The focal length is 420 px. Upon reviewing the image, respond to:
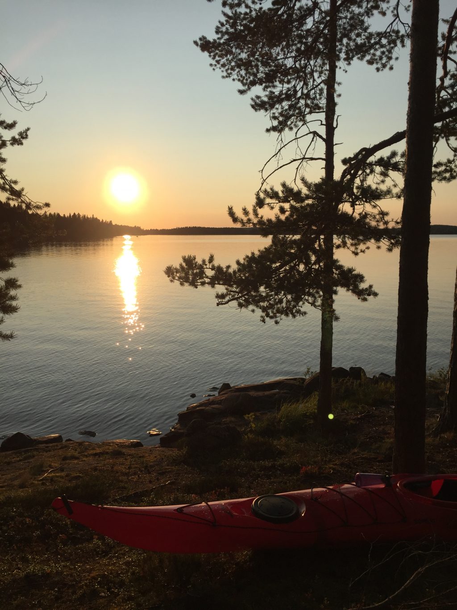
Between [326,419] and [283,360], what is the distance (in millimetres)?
12878

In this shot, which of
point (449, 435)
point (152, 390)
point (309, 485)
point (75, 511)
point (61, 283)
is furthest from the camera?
point (61, 283)

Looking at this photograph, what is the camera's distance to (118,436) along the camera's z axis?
15.7m

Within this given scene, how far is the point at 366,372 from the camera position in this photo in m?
21.0

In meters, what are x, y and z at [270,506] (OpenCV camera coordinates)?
(0.51, 2.48, 5.19)

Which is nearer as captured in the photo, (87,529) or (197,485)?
(87,529)

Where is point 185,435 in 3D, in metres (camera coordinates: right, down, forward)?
(-1.22, 3.69, 12.03)

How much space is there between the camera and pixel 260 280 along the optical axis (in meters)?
8.24

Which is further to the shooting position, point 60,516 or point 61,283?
point 61,283

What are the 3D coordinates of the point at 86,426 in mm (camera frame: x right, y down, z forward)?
(-5627, 4806, 16750)

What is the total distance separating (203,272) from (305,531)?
5.40 meters

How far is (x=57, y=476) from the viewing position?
8938mm

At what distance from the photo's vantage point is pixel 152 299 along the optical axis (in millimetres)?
47969

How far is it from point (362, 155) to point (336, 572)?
684cm

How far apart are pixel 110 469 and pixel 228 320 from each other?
88.1 feet

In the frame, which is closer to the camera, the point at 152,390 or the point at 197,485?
the point at 197,485

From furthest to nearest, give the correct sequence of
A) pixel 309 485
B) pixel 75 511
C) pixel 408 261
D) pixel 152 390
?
pixel 152 390 > pixel 309 485 > pixel 408 261 > pixel 75 511

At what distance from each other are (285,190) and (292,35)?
10.1 feet

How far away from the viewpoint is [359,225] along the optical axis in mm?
8289

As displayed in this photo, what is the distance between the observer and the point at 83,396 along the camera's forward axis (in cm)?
1970

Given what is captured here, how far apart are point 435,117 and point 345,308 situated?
3329cm

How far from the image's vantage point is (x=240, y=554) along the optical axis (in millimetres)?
5117

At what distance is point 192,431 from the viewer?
1198 cm
